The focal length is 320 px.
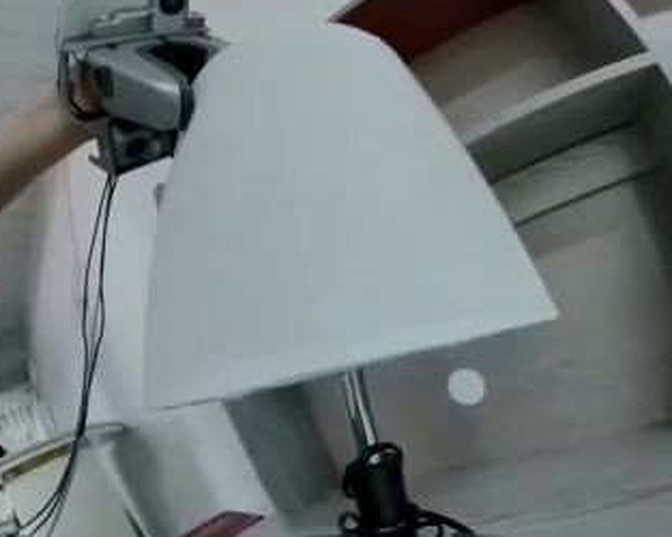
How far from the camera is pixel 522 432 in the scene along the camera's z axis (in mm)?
319

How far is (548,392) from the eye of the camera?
12.03 inches

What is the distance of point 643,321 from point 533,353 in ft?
0.429

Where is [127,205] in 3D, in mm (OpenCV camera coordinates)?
(-626, -215, 975)

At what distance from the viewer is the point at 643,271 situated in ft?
0.834

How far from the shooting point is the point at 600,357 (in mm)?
273

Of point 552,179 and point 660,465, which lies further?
point 552,179

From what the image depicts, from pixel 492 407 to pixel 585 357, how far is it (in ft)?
0.431

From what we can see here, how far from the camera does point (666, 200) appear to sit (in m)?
0.242

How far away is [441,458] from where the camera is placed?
385mm

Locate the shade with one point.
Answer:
(316, 220)

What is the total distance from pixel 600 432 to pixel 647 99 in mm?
358

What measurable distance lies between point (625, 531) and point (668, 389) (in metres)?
0.191

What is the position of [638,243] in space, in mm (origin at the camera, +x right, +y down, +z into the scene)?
(309, -49, 259)

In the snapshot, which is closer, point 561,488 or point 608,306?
point 561,488

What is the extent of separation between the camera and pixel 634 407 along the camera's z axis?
0.240 meters

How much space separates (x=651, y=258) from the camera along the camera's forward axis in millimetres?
249
